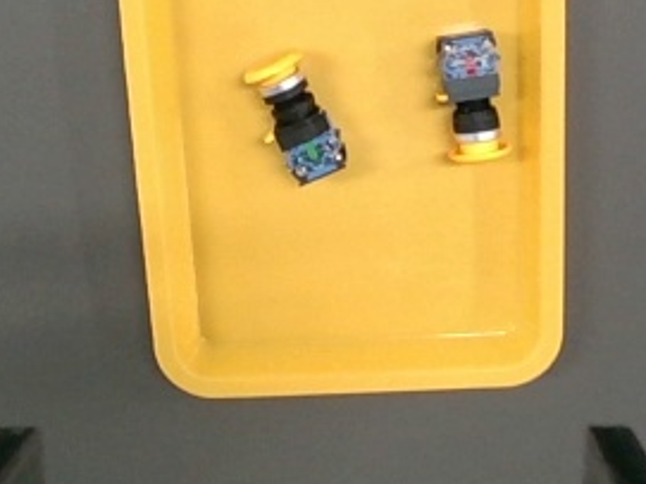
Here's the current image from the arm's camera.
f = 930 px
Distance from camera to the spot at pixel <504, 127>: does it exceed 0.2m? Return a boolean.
true
